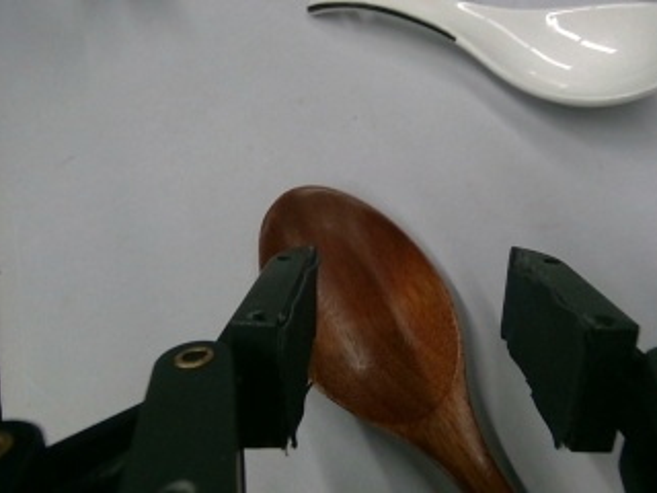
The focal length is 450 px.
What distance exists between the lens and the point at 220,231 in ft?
0.471

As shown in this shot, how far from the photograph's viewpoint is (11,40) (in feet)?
0.706

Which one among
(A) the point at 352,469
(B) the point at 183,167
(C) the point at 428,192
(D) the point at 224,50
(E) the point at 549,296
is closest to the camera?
(E) the point at 549,296

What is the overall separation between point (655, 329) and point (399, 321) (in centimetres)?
6.6

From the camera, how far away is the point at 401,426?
9.7 centimetres

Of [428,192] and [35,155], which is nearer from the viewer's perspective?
[428,192]

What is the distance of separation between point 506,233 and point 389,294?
0.153ft

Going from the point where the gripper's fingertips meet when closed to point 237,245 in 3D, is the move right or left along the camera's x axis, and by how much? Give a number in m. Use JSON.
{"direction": "left", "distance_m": 0.046}

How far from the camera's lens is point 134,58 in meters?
0.191

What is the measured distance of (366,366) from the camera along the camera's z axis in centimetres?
9.4

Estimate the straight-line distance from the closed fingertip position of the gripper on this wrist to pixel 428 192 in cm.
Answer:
3.3

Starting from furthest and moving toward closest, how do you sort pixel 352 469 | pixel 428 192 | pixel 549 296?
1. pixel 428 192
2. pixel 352 469
3. pixel 549 296

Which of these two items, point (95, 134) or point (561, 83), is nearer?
point (561, 83)

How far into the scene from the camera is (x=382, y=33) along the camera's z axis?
16.5 centimetres

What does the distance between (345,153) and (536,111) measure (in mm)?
62

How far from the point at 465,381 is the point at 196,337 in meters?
0.075

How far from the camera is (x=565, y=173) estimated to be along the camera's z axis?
0.125 metres

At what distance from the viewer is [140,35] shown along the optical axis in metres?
0.196

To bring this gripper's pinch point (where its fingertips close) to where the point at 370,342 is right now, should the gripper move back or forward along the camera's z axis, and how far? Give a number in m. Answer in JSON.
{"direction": "back", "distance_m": 0.018}

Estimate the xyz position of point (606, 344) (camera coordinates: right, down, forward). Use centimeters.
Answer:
(4.0, 1.4, 6.1)

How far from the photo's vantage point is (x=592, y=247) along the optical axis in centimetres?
11.4

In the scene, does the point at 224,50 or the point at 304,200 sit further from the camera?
the point at 224,50

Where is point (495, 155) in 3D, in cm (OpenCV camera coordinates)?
(5.1, -2.8, 13.2)

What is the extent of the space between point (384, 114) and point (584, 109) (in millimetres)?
63

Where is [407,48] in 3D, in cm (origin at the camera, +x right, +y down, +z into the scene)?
(2.9, -7.2, 15.9)

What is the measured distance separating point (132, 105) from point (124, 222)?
5.3cm

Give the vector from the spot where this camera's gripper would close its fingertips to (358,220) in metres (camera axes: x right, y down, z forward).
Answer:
(-0.011, -0.013, -0.006)
